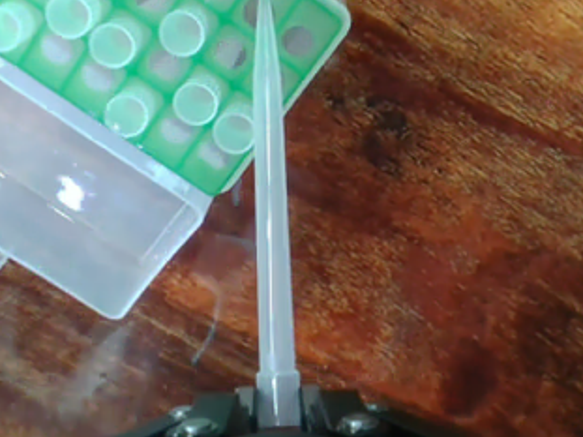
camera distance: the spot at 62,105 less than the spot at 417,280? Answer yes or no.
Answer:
yes
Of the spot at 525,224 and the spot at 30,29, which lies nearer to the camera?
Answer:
spot at 30,29
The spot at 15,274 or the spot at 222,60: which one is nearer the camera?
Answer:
spot at 222,60
